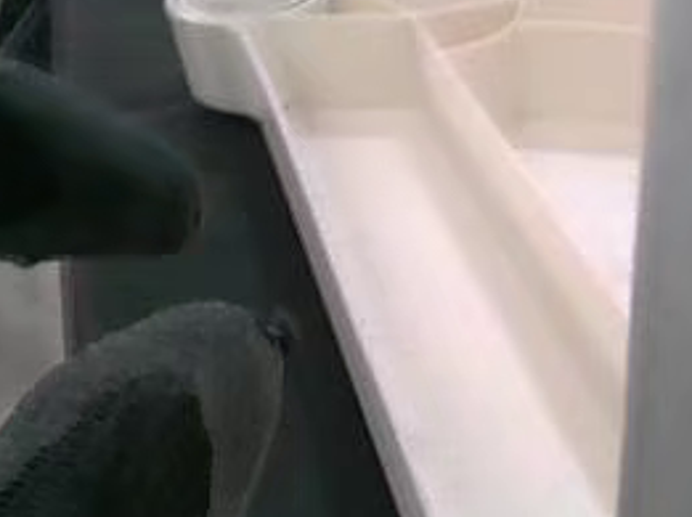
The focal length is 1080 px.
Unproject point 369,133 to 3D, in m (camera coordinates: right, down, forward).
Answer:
(0.009, -0.041, 0.355)

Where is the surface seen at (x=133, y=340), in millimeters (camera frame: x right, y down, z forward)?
(-16, 6, 84)

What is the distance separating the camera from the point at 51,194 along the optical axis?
0.157 metres

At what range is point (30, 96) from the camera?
0.155 metres

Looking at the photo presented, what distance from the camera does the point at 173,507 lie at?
81 mm

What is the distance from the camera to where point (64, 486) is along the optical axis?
0.072m

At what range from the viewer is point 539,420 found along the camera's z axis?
0.237 m

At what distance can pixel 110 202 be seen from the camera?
15.7cm

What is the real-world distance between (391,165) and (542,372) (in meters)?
0.107

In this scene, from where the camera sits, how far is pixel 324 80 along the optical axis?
1.222 ft

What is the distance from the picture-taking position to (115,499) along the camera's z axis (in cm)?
7.4

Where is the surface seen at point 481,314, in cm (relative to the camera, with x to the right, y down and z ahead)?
(3.5, 1.4, 27.0)

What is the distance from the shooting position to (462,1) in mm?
392
